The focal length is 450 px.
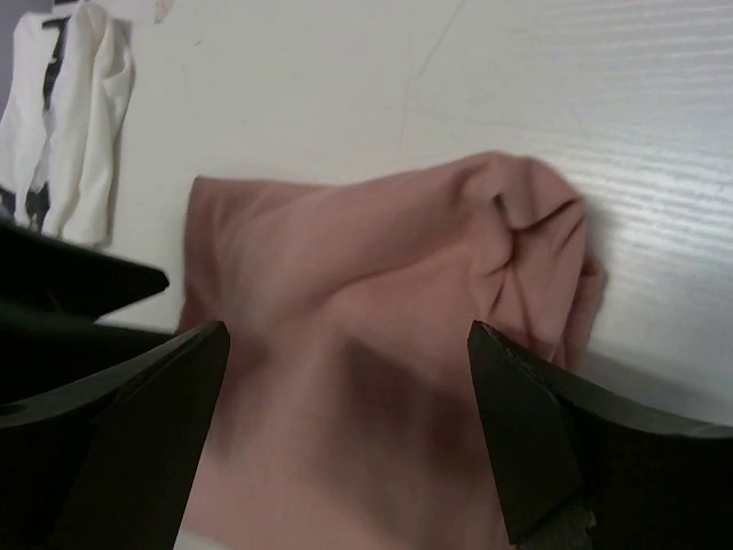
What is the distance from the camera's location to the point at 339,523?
0.642ft

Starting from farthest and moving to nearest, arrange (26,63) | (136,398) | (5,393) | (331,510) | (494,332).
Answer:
1. (26,63)
2. (331,510)
3. (5,393)
4. (494,332)
5. (136,398)

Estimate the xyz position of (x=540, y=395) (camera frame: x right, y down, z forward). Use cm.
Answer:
(3.5, 2.3, 9.0)

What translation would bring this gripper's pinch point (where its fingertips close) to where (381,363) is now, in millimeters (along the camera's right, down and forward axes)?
(13, 19, 46)

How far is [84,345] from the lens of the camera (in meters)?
0.162

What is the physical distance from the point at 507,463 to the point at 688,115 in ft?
0.419

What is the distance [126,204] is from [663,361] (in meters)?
0.406

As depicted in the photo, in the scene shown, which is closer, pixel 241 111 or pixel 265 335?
pixel 265 335

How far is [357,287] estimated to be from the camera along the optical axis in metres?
0.205

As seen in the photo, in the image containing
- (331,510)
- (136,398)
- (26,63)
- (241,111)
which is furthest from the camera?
(26,63)

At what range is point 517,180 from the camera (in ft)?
0.505

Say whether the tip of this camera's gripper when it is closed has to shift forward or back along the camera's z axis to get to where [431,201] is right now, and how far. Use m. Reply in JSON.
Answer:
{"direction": "forward", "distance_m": 0.022}

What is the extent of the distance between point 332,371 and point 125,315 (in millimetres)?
270

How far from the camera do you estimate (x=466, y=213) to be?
170mm

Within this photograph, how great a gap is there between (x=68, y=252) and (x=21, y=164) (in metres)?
0.364

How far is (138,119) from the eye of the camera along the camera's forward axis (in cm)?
38.0

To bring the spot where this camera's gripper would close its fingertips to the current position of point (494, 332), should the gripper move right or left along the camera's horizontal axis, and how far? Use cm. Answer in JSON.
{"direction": "right", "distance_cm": 4.3}

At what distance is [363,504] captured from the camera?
0.629ft

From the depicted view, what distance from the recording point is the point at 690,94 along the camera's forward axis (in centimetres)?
14.6

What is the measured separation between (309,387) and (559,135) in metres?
0.153

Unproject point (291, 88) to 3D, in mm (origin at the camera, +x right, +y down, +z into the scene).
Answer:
(-44, -114, 263)

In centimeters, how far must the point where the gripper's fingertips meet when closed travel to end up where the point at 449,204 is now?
6.3

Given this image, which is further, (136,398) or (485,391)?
(485,391)

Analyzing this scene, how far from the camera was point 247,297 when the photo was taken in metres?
0.243

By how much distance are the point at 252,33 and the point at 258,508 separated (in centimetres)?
28.1

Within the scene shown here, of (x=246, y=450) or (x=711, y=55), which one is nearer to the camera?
(x=711, y=55)

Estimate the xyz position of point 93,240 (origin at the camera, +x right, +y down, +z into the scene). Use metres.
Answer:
(-0.248, -0.038, 0.402)
